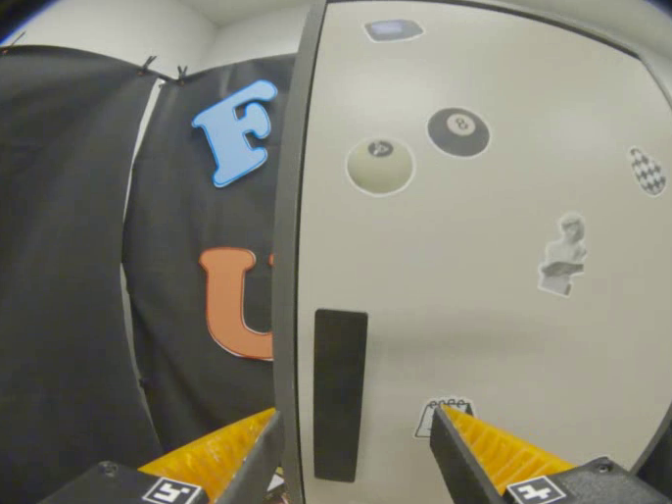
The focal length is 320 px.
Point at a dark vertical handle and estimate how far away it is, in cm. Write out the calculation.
Position in the image: (338, 324)
Endpoints: (313, 394), (361, 397)
Size in the image = √((361 - 313)² + (397 - 394)²) = 48 px
Real size ≈ 3.4 cm
Depth = focal length × real size / size in the image = 320 × 3.4 / 48 = 22.7 cm
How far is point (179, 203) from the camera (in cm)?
74.3
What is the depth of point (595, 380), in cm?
19.2
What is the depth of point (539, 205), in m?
0.182
